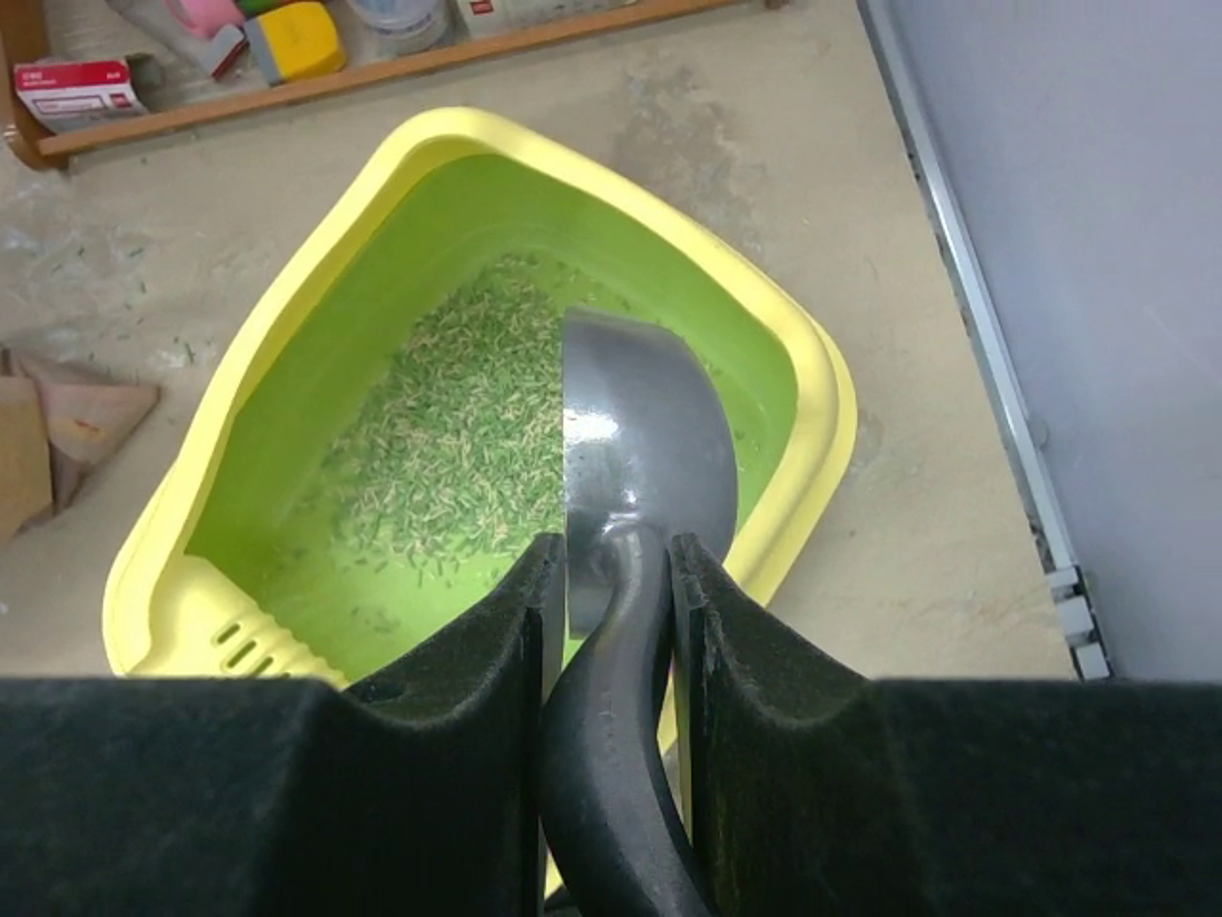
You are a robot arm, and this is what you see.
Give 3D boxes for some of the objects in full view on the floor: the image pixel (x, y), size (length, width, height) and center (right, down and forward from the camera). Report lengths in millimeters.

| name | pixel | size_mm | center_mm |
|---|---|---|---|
| brown cardboard piece | [88, 415] | [87, 64, 44] | [-309, -17, 450] |

